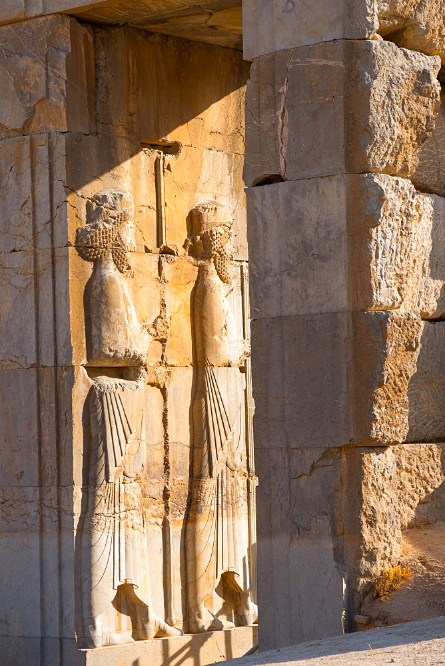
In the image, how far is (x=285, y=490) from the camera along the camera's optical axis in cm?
1309

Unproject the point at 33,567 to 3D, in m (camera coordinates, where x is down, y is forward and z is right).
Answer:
(1.64, 16.64, -1.32)

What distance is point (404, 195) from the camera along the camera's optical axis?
43.6 ft

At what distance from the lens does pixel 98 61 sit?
17062 mm

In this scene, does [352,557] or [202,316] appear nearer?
[352,557]

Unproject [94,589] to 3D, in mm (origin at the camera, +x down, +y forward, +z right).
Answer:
(1771, 16406, -880)

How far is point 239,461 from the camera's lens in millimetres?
18562

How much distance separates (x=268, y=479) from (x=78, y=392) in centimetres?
342

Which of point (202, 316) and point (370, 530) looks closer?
point (370, 530)

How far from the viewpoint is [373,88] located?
12.9m

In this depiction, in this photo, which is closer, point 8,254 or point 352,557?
point 352,557

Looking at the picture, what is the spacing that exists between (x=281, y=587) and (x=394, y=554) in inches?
25.6

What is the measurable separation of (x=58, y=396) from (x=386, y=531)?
4.13 metres

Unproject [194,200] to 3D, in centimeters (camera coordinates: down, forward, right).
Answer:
(-103, 1859, -22)

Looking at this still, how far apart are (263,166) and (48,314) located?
3.60m

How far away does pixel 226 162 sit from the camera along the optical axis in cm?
1905

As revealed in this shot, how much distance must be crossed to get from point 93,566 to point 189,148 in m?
3.67

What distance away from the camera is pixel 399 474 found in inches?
528

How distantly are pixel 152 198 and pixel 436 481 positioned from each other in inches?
187

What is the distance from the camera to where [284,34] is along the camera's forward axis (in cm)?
1327

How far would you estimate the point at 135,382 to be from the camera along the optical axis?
17203mm
